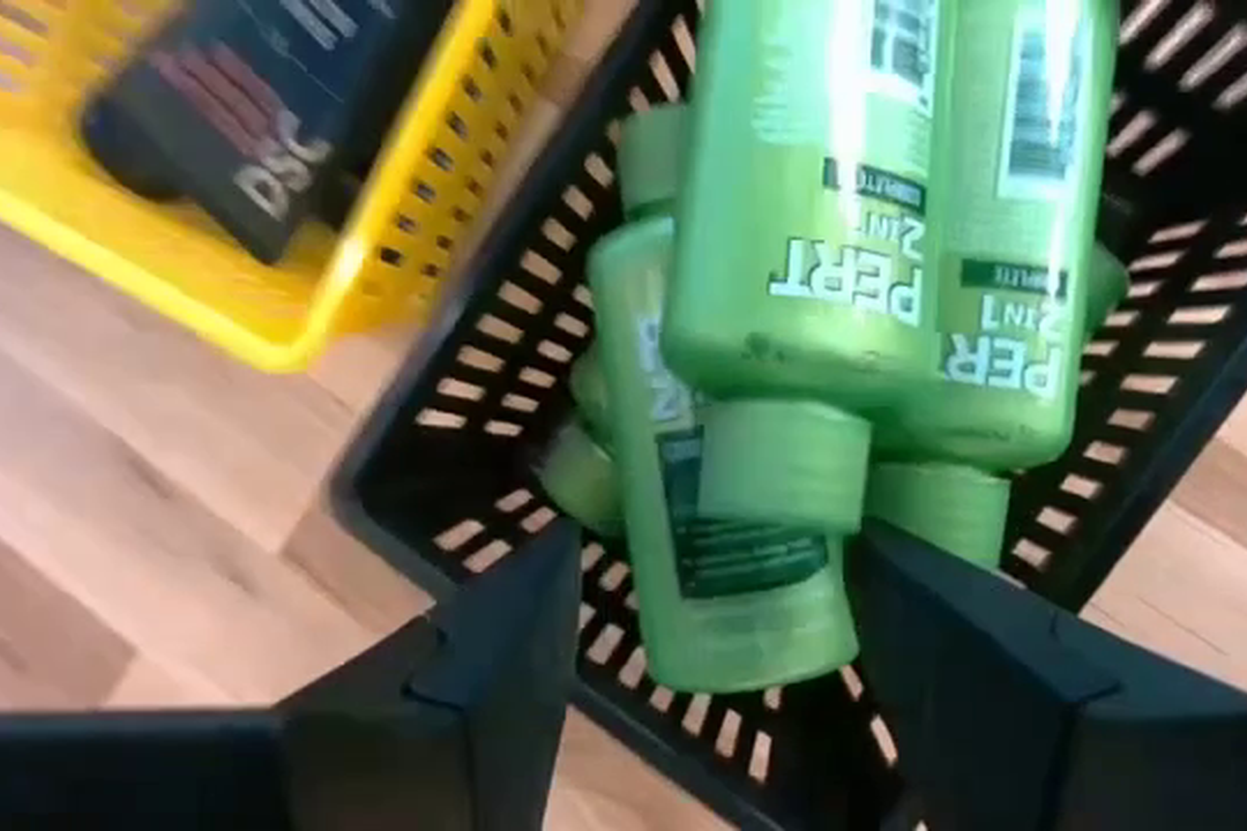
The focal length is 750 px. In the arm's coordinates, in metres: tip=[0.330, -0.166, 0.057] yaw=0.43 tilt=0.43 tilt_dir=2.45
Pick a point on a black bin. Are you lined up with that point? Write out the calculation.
Black bin: pixel (1243, 176)
Where the gripper would land: (736, 529)
Error right in the image ≈ 0.087 m
Error up in the image ≈ 0.061 m
Image right, in the arm's axes = (cos(yaw), sin(yaw)) = (cos(0.43), sin(0.43)) = (0.909, 0.417)
Image up, in the arm's axes = (-sin(yaw), cos(yaw)) = (-0.417, 0.909)
Move = error right · image right + error up · image up = 0.087 · (0.909, 0.417) + 0.061 · (-0.417, 0.909) = (0.054, 0.092) m
Target = tip + move = (0.330, -0.166) + (0.054, 0.092) = (0.384, -0.074) m
Length of the move = √(0.054² + 0.092²) = 0.107 m
Lined up (within 0.02 m)? 0.107 ≥ 0.02, so no
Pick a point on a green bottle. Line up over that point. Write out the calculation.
Green bottle: pixel (802, 308)
Where the gripper would land: (736, 529)
Error right in the image ≈ 0.011 m
Error up in the image ≈ 0.032 m
Image right, in the arm's axes = (cos(yaw), sin(yaw)) = (cos(0.43), sin(0.43)) = (0.909, 0.417)
Image up, in the arm's axes = (-sin(yaw), cos(yaw)) = (-0.417, 0.909)
Move = error right · image right + error up · image up = 0.011 · (0.909, 0.417) + 0.032 · (-0.417, 0.909) = (-0.003, 0.034) m
Target = tip + move = (0.330, -0.166) + (-0.003, 0.034) = (0.327, -0.132) m
Length of the move = √((-0.003)² + 0.034²) = 0.034 m
Already lined up (within 0.02 m)? 0.034 ≥ 0.02, so no
